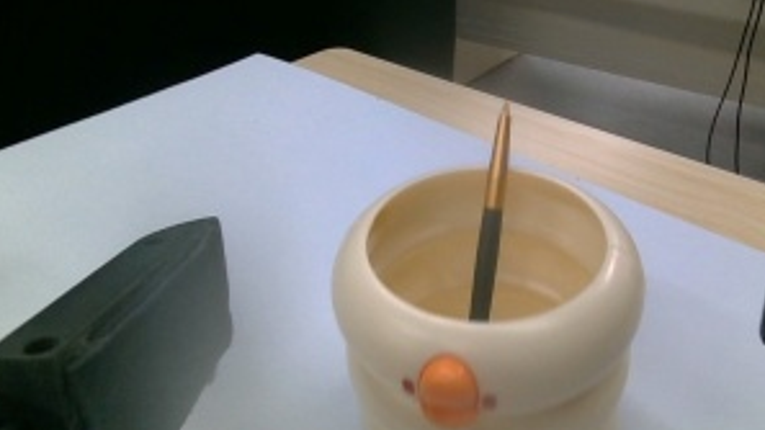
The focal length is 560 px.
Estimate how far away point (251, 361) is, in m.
0.27
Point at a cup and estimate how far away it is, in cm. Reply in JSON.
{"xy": [490, 338], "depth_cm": 14.9}
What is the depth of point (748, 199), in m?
0.38
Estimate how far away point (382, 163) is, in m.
0.41
